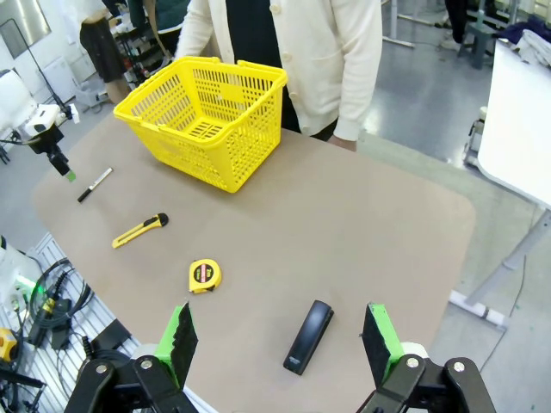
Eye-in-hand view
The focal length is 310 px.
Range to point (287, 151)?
72.7 centimeters.
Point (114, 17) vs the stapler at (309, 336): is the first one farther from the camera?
Yes.
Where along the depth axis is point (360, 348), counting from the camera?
45.1 centimeters.
